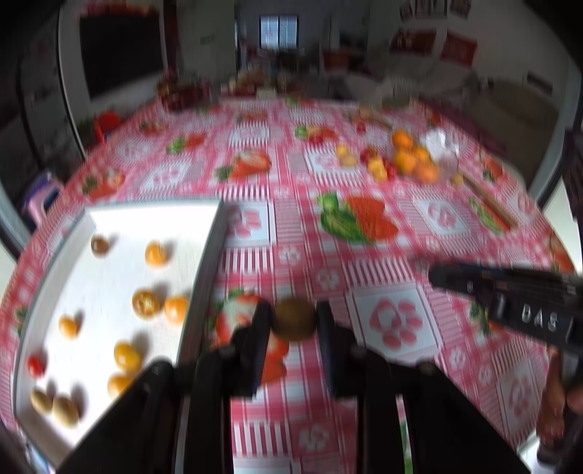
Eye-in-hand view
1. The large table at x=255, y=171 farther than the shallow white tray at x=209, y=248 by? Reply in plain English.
124 mm.
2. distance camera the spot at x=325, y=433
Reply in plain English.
Depth: 109 mm.
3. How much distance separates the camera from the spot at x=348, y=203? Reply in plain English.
The depth is 253 mm.
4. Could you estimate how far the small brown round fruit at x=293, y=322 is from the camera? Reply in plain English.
105 mm, roughly.
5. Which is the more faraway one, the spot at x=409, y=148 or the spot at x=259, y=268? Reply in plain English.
The spot at x=409, y=148 is the more distant one.
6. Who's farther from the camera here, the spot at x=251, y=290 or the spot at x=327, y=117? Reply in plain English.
Looks like the spot at x=327, y=117.
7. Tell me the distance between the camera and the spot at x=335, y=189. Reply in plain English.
Depth: 269 mm.
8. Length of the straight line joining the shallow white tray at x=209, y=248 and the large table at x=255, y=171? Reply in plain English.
I'd say 163 mm.
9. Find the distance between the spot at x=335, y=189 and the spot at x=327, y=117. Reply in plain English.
Around 311 mm.
